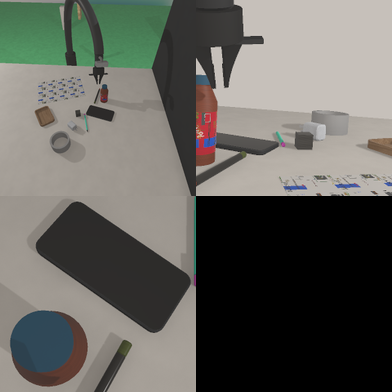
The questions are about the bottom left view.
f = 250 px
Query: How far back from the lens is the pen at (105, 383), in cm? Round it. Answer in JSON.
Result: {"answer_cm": 22}
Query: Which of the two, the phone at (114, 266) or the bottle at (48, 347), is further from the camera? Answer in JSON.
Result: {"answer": "phone"}
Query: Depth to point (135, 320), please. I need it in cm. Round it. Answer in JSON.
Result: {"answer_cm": 25}
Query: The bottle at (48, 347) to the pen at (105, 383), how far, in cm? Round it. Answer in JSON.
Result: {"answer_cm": 12}
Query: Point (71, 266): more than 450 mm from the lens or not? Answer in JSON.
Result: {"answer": false}
